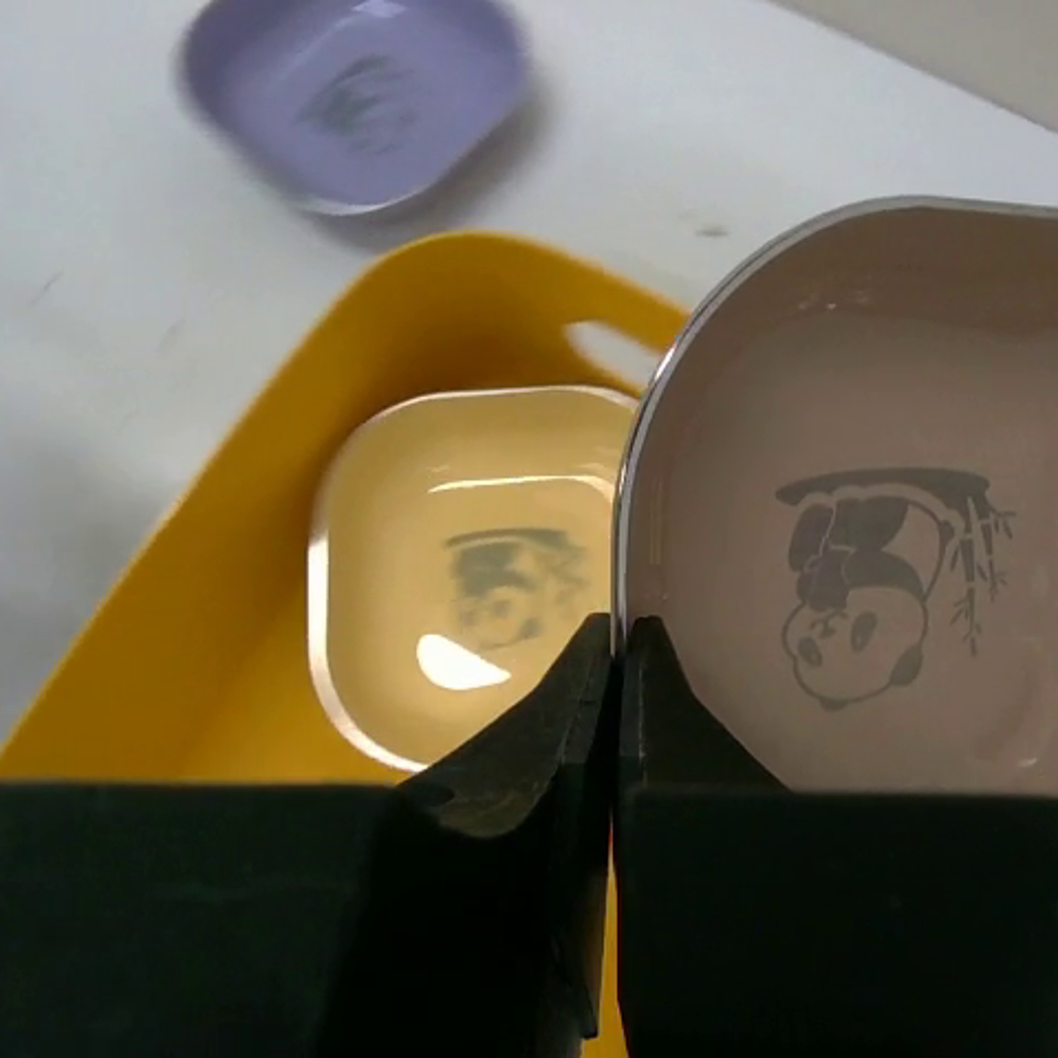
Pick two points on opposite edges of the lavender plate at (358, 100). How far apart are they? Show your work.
Real span ~ 15.3 cm
Edge pixels: (197, 106), (519, 106)
Apparent span = 519 - 197 = 322 px
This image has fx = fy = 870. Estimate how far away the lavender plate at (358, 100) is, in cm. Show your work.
Distance = focal length * real span / apparent span = 870 * 15.3 / 322 = 41.3 cm
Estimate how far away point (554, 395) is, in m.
0.35
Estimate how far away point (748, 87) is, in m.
0.46
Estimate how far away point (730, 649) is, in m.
0.17
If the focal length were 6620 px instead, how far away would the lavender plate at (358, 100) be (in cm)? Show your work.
Distance = focal length * real span / apparent span = 6620 * 15.3 / 322 = 314.6 cm
